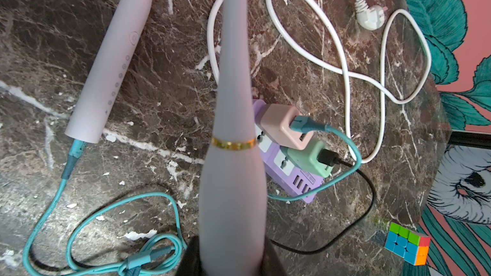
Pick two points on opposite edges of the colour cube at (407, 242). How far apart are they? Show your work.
Real size ≈ 5.5 cm
Opposite edges: (402, 257), (412, 231)
Size in pixels = √((412 − 402)² + (257 − 231)²) = 28 px
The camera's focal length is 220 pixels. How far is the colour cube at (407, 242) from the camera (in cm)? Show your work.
Depth = focal length × real size / size in pixels = 220 × 5.5 / 28 = 43.2 cm
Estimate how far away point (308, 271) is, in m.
0.352
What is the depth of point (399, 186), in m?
0.490
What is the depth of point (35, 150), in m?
0.170
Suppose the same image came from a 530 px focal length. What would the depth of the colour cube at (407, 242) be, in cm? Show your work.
Depth = focal length × real size / size in pixels = 530 × 5.5 / 28 = 104.1 cm
